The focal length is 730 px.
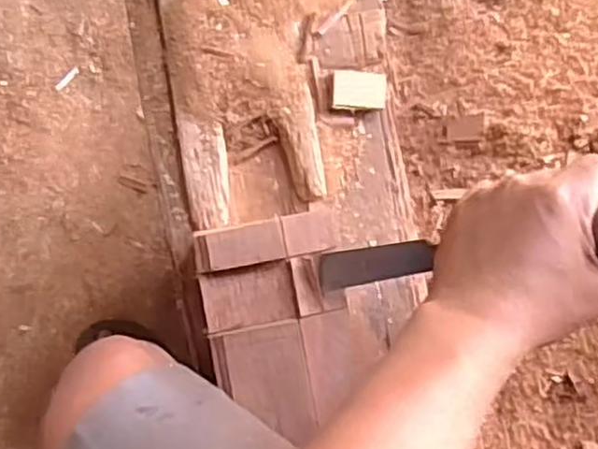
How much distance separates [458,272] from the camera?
0.428m

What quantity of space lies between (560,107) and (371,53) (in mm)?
388

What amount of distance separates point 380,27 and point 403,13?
522mm

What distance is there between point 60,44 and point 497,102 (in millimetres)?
732

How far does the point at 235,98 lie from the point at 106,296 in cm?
73.9

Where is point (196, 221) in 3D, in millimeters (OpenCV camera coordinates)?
(-80, -3, 570)

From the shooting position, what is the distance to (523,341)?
397 mm

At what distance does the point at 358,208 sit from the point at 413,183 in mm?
310

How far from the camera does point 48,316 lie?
3.984 ft

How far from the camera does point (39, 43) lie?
3.967 ft

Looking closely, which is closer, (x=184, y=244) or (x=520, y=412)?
(x=184, y=244)

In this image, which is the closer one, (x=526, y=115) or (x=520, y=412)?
(x=520, y=412)

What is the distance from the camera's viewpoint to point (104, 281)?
3.960ft

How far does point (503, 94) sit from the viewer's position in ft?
2.992

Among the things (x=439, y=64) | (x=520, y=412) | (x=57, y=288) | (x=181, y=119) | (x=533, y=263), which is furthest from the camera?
(x=57, y=288)

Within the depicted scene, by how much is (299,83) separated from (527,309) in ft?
0.833

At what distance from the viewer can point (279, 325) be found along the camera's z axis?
524mm

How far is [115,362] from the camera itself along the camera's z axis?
493 mm

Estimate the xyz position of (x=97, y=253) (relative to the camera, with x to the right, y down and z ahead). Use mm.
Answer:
(-331, 48, 1196)

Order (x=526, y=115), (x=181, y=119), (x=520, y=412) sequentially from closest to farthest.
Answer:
(x=181, y=119)
(x=520, y=412)
(x=526, y=115)

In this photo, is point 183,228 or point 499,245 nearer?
point 499,245

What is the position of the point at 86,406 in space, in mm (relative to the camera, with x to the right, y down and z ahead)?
(-137, 117, 472)

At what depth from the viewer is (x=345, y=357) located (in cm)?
53.9
